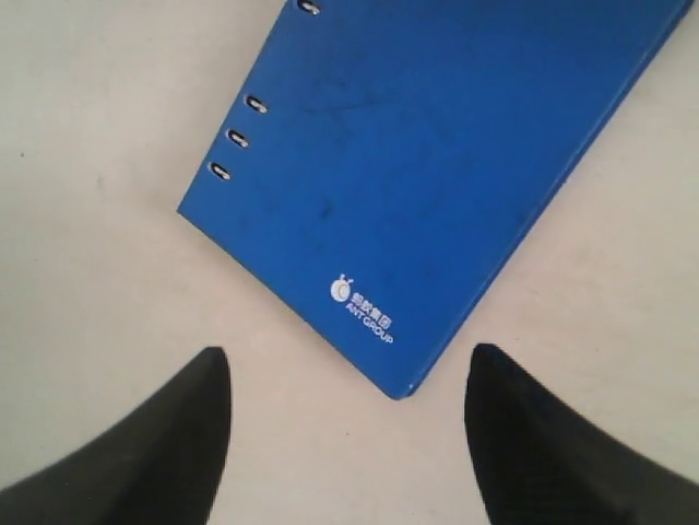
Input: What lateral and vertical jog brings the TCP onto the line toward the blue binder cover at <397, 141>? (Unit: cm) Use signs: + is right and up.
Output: [+2.3, +3.1]
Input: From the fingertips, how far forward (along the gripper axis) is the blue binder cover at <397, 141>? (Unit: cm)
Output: 12.5
